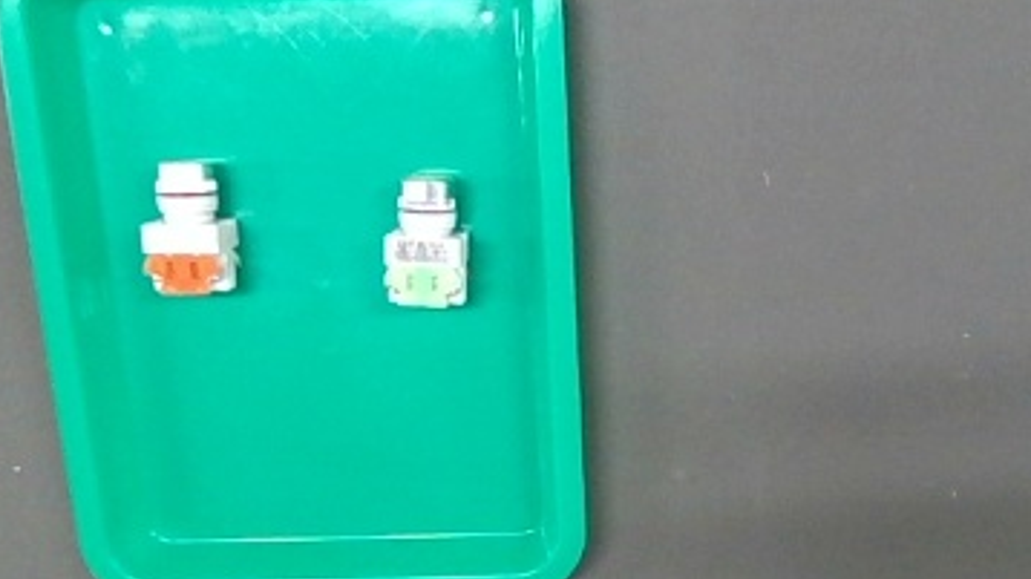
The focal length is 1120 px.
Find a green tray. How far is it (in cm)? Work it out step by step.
Position in the image: (277, 439)
Endpoints: (39, 279), (571, 254)
Apparent size = √((571 − 39)² + (279 − 254)²) = 533 px
Real size ≈ 26.1 cm
Distance = focal length × real size / apparent size = 1120 × 26.1 / 533 = 54.8 cm
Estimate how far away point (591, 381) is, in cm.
58.3
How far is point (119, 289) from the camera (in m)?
0.57
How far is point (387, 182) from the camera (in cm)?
55.8
